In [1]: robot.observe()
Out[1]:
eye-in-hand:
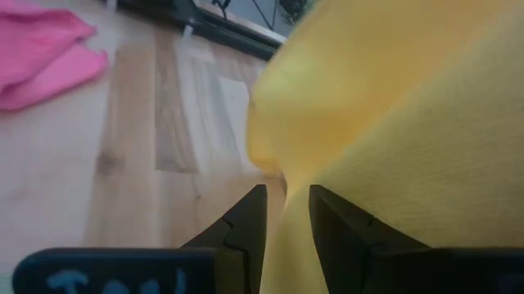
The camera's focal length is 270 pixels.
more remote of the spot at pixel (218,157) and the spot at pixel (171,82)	The spot at pixel (171,82).
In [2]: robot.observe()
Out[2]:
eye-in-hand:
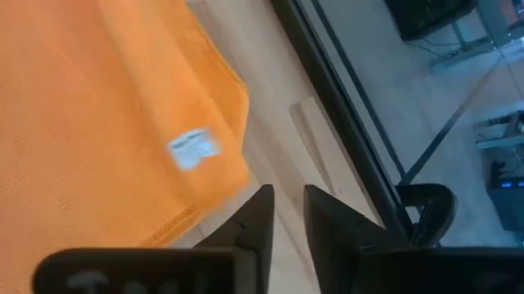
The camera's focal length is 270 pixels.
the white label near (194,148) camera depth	170 millimetres.
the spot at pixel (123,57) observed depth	175 millimetres.
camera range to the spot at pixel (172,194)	180 millimetres.
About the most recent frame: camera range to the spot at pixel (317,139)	266 millimetres.
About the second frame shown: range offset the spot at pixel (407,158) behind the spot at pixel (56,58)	1727 millimetres.
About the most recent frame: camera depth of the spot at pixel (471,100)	2762 millimetres.
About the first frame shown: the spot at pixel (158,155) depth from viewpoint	236 millimetres.
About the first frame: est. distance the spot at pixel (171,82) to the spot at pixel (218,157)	119 millimetres.
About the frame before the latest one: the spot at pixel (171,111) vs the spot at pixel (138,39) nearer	The spot at pixel (171,111).
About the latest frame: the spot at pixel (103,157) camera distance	163 millimetres.
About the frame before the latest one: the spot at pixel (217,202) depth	235 millimetres.
